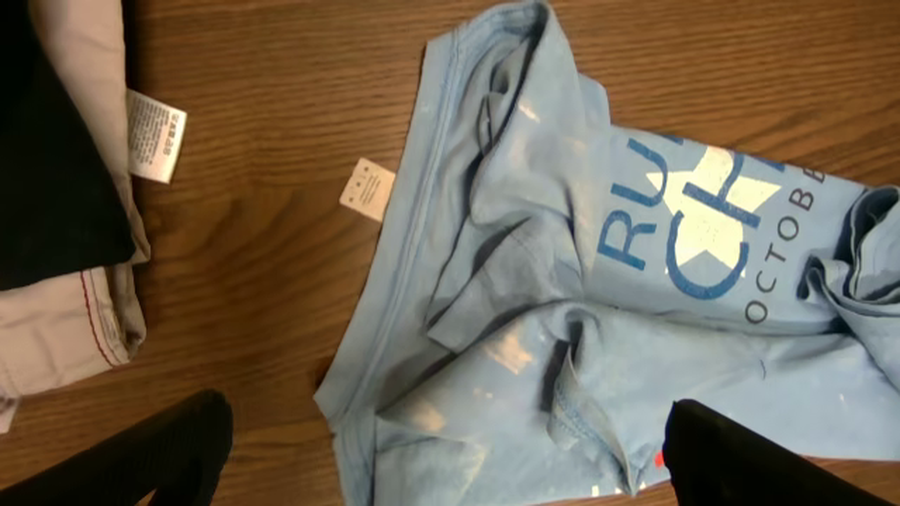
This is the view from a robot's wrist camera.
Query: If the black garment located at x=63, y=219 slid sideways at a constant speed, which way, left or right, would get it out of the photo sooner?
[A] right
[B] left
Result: [B]
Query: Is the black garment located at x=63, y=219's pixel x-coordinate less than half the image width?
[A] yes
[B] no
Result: [A]
